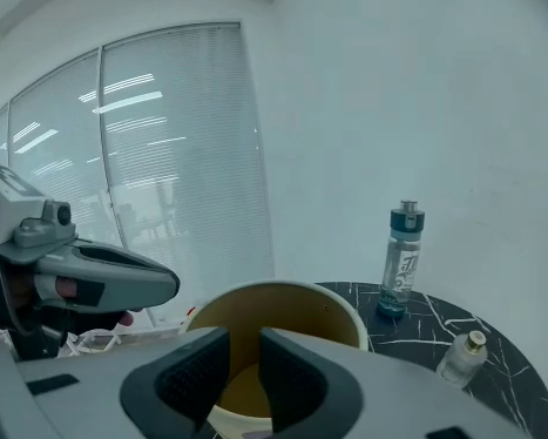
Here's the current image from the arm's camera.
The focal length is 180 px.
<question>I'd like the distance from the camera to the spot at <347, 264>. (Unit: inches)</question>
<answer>35.9 in</answer>
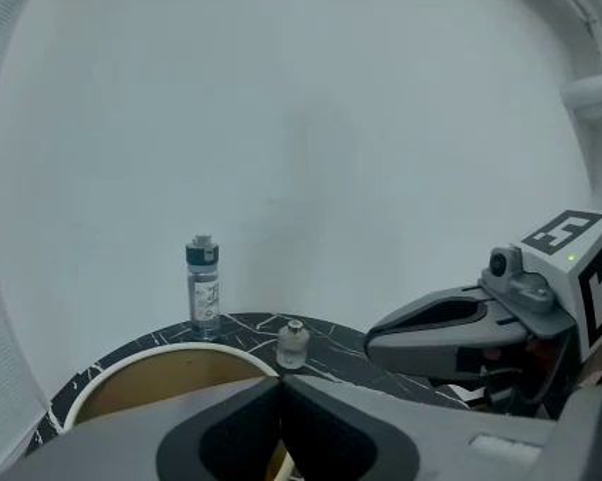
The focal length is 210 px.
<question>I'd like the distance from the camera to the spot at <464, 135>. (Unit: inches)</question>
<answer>27.6 in</answer>
